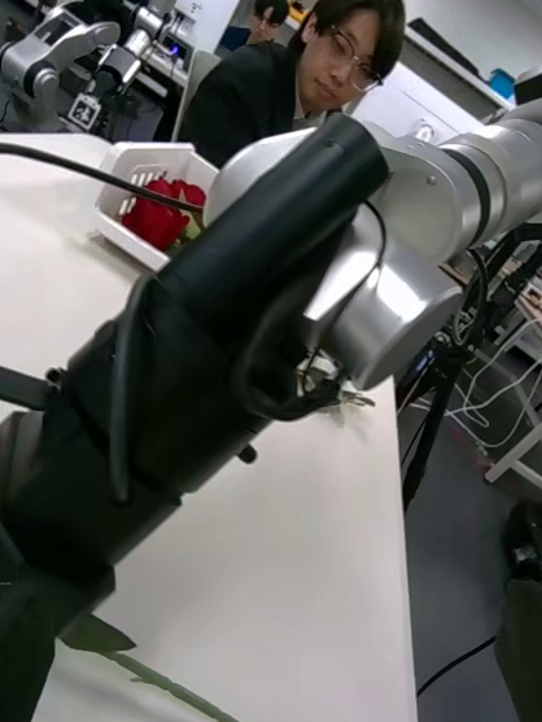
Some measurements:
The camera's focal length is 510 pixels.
(1) Can you tell me whether the surface at 249,507 or the surface at 56,628 is closer to the camera?
Solution: surface at 56,628
(2) Need depth of the surface at 385,412 from the camera. Use millimetres. Roughly is fine. Just the number.
Solution: 746
(3) Which is further off, the surface at 309,503 or the surface at 287,655?
Solution: surface at 309,503
(4) Looking at this photo, what's the depth of the surface at 5,546 in millimetres? Roughly is fine. Just the number.
Solution: 195
(5) What distance is the surface at 361,166 from the camera at in millimetres? Roughly is fine. Just the number.
Solution: 196
